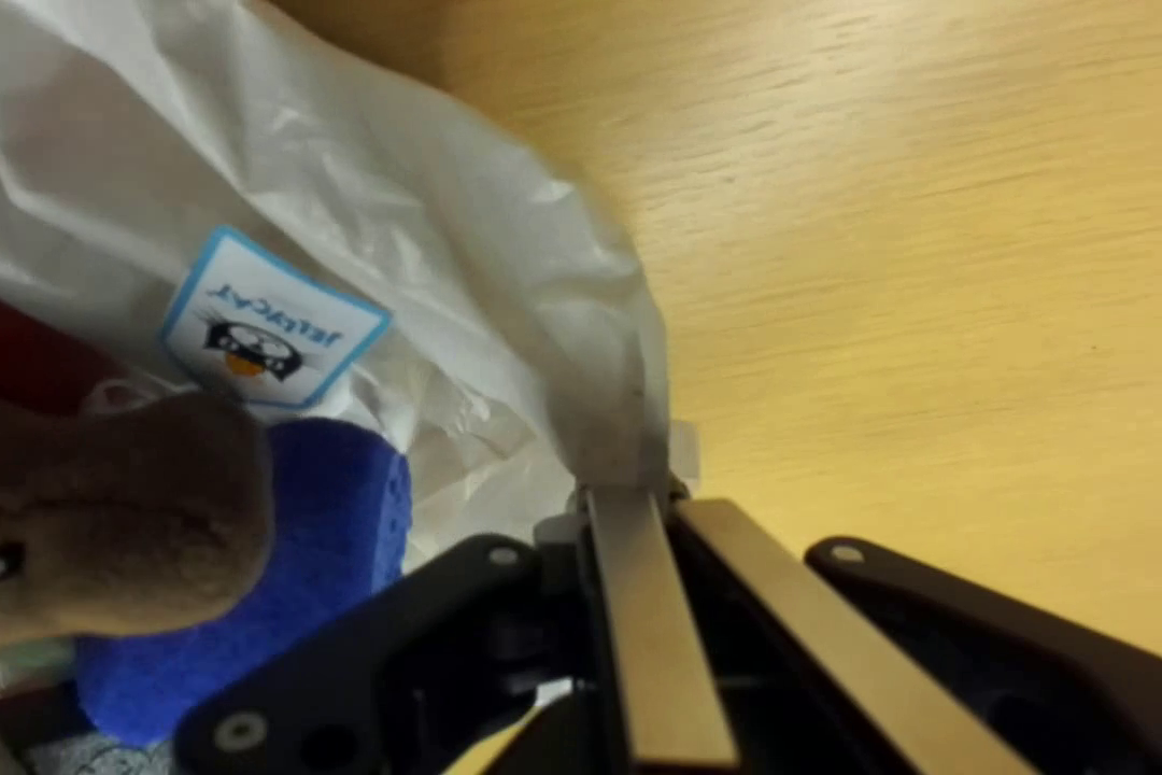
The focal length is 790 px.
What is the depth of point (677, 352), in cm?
25.3
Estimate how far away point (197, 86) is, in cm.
10.8
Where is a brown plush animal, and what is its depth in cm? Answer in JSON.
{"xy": [109, 517], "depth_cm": 12.0}
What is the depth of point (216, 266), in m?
0.13
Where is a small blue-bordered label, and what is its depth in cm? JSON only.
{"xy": [274, 316], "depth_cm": 13.6}
